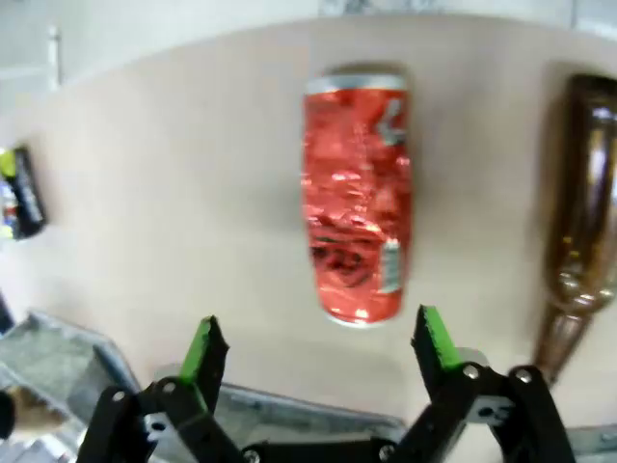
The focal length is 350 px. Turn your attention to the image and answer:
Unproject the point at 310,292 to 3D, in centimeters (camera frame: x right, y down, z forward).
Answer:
(0.1, 3.9, 24.8)

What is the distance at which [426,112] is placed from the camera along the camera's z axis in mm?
175

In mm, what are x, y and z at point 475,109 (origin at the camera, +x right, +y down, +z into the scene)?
(89, -69, 165)

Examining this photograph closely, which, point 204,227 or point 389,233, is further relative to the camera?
point 204,227

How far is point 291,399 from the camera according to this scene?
311 mm

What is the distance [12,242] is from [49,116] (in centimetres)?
27.2

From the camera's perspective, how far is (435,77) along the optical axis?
165 millimetres

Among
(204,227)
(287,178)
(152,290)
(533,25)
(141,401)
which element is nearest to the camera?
(141,401)

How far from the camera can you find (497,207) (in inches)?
7.17

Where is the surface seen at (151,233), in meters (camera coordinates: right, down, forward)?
(-0.133, -0.003, 0.278)

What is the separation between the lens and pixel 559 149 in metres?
0.156

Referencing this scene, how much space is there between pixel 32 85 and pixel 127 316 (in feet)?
0.913

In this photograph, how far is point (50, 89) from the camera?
25.4 centimetres

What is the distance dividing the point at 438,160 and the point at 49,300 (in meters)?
0.534

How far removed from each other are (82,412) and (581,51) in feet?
1.812

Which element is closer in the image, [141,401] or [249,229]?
[141,401]

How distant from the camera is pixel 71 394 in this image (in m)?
0.314

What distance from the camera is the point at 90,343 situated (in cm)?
38.9

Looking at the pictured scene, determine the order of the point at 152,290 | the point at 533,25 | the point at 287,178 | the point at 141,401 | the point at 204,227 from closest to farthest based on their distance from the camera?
the point at 141,401 < the point at 533,25 < the point at 287,178 < the point at 204,227 < the point at 152,290

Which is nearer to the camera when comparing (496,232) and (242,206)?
(496,232)

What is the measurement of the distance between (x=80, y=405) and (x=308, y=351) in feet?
0.965

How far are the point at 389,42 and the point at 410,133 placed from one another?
5.2cm

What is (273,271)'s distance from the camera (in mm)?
251
